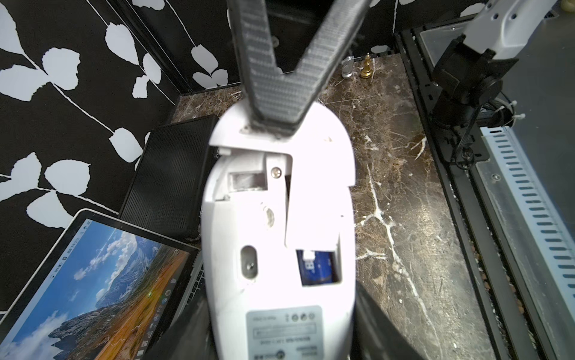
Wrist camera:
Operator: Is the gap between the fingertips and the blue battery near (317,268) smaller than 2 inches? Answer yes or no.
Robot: yes
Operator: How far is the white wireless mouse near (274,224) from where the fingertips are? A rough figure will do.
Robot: It's 0.04 metres.
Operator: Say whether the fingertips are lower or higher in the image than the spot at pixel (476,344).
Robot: The fingertips are higher in the image.
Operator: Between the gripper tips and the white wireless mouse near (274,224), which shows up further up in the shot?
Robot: The white wireless mouse near (274,224) is further up in the shot.
